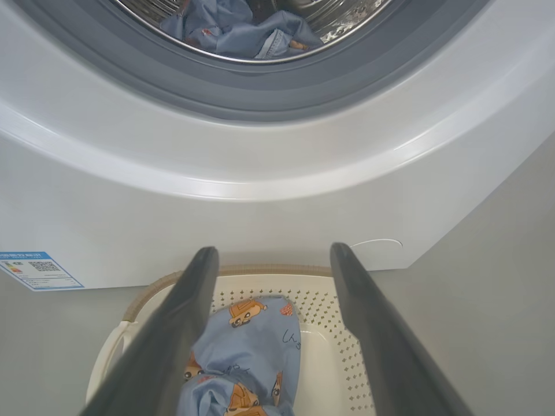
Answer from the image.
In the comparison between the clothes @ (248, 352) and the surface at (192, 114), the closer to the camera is the surface at (192, 114).
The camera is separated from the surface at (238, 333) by 33.0 cm.
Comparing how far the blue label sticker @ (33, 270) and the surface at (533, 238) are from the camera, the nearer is the blue label sticker @ (33, 270).
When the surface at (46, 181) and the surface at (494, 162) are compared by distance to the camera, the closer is the surface at (46, 181).
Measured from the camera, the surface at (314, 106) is 22.6 cm away.
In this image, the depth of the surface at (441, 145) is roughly 25.4 cm.
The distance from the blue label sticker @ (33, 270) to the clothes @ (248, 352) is 28.1 cm.
